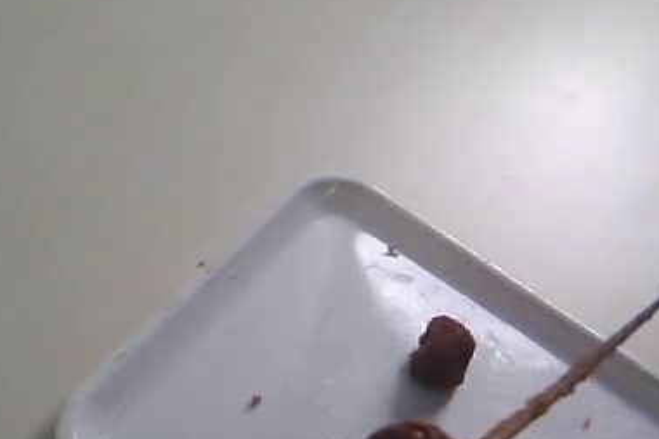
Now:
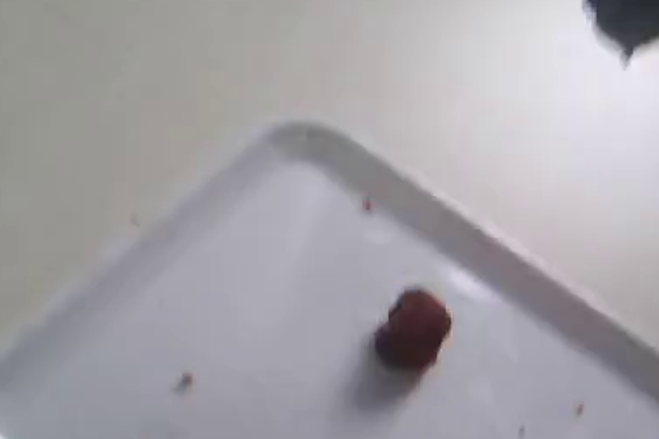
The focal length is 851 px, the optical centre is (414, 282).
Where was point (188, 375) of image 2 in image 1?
[257, 397]
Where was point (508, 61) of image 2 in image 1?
[502, 127]
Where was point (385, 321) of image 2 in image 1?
[417, 347]
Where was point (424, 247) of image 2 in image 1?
[444, 285]
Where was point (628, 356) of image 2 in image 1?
[625, 376]
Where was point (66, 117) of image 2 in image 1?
[134, 179]
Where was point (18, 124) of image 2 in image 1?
[94, 185]
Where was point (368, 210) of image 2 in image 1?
[394, 253]
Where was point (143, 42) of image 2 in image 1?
[192, 114]
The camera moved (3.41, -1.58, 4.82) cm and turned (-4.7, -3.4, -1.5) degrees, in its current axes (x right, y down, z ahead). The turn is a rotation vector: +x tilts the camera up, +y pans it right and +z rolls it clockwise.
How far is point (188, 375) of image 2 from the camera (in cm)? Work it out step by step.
Match in image 1: (257, 397)
Lens distortion: small
Corrected for the turn = (257, 397) rotated by (4.7, 3.4, 1.5) degrees = (308, 322)
Parallax in x = 308 − 188 = 120 px
Pixels from centre = 308 − 414 = -106 px
Depth = (focal length × move right − pixels from centre × move ahead) ÷ parallax = (851 × 3.41 − (-106) × 4.82) ÷ 120 = (2901.91 − (-510.92)) ÷ 120 = 3412.83 ÷ 120 = 28.4 cm
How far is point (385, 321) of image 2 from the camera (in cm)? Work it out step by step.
Match in image 1: (417, 347)
Lens distortion: small
Corrected for the turn = (417, 347) rotated by (4.7, 3.4, 1.5) degrees = (467, 278)
Parallax in x = 467 − 385 = 82 px
Pixels from centre = 467 − 414 = 53 px
Depth = (focal length × move right − pixels from centre × move ahead) ÷ parallax = (851 × 3.41 − 53 × 4.82) ÷ 82 = (2901.91 − 255.46) ÷ 82 = 2646.45 ÷ 82 = 32.3 cm
